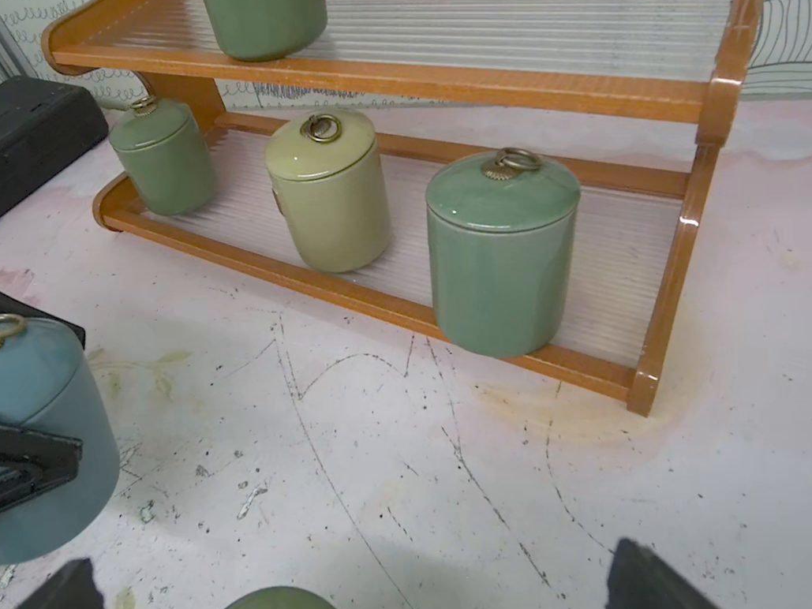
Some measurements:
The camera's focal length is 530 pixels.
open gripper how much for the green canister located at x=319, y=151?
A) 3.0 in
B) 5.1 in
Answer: A)
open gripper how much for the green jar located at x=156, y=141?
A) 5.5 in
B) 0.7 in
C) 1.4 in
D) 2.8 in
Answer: D)
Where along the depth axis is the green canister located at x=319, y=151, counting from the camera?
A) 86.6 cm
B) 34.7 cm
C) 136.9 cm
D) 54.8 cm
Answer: B)
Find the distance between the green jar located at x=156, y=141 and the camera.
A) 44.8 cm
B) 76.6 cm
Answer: A)
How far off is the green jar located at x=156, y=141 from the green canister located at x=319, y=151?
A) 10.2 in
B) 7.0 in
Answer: B)
